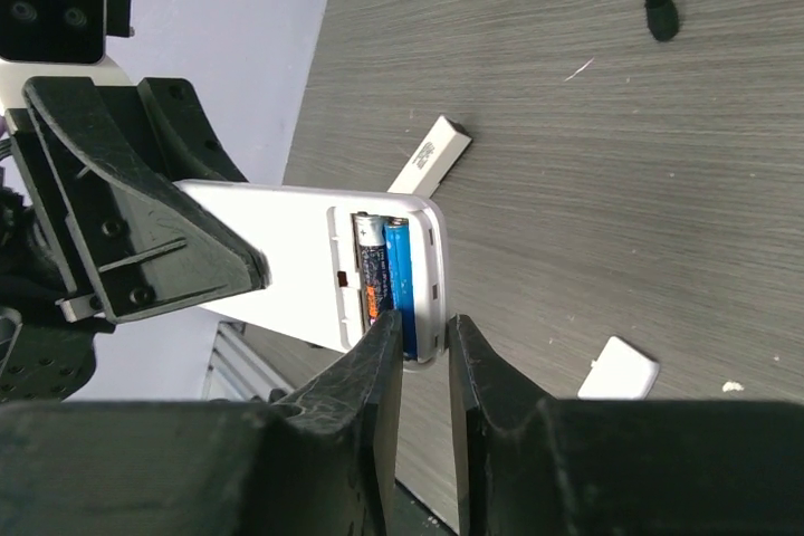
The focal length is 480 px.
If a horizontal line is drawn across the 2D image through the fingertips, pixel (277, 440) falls below it.
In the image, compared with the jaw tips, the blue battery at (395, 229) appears higher.
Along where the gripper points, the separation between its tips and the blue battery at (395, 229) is 11 millimetres.
